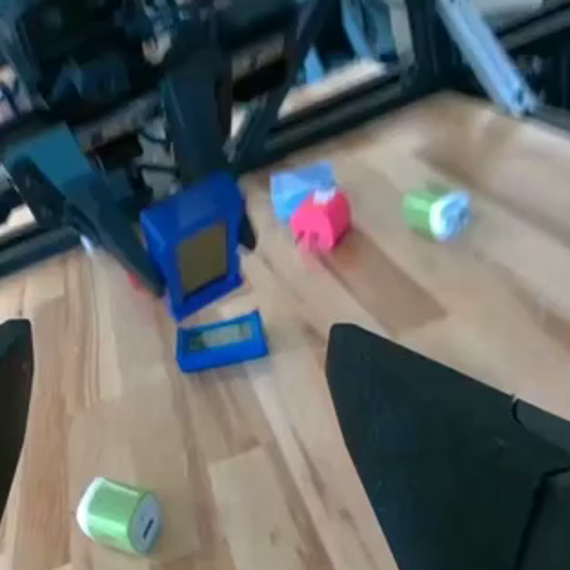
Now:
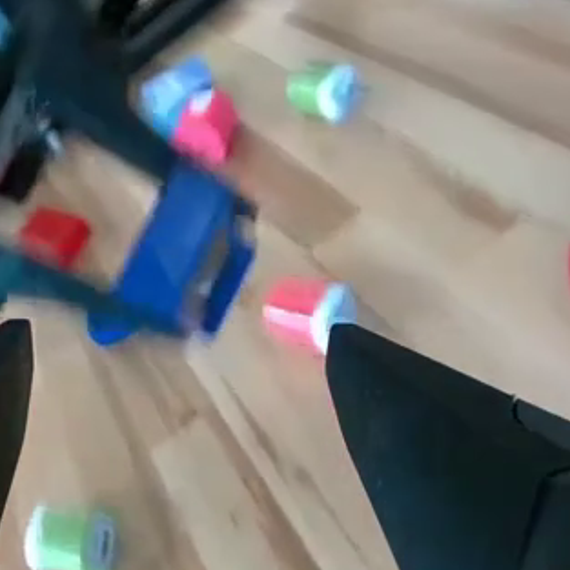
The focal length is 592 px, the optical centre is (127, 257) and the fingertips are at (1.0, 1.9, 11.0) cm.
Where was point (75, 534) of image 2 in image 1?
[125, 510]
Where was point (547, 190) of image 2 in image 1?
out of view
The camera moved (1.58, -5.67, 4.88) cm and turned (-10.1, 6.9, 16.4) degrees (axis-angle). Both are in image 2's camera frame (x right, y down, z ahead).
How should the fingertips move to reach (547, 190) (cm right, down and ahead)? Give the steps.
Same point in image 1: out of view, so can't triangulate
Estimated depth ≈ 28.6 cm
Right of the camera ≈ 20.5 cm
Down from the camera ≈ -3.3 cm
From the fingertips = (right, down, depth) − fingertips = (20.5, -3.3, 28.6) − (1.0, 1.9, 11.0) = (19.5, -5.2, 17.6) cm
Between the fingers? no
